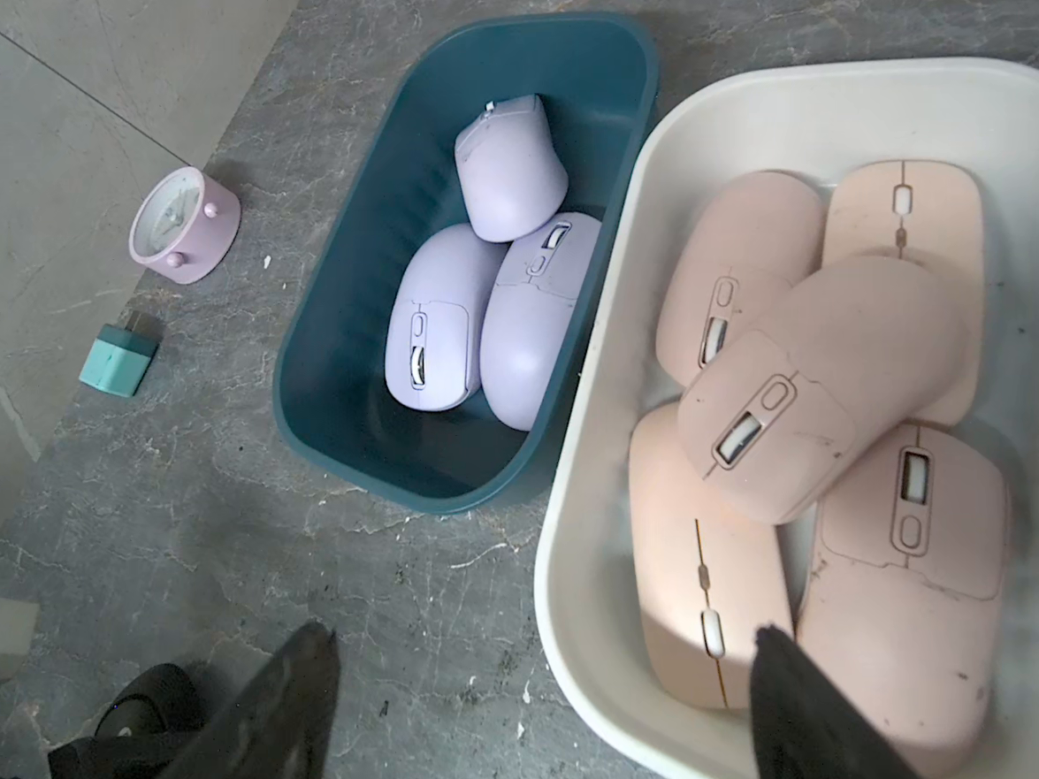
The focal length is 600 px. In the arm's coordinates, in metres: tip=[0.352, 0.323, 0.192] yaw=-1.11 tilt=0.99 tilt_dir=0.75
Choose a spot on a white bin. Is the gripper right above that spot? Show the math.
White bin: pixel (878, 72)
Where the gripper would land: (712, 646)
Error right in the image ≈ 0.092 m
Error up in the image ≈ 0.184 m
Image right, in the arm's axes = (cos(yaw), sin(yaw)) = (cos(-1.11), sin(-1.11)) = (0.445, -0.896)
Image up, in the arm's axes = (-sin(yaw), cos(yaw)) = (0.896, 0.445)
Move = error right × image right + error up × image up = 0.092 × (0.445, -0.896) + 0.184 × (0.896, 0.445) = (0.206, -0.001) m
Goal = tip + move = (0.352, 0.323) + (0.206, -0.001) = (0.558, 0.322) m
Distance to move = √(0.206² + (-0.001)²) = 0.206 m
Lined up (within 0.02 m)? 0.206 ≥ 0.02, so no
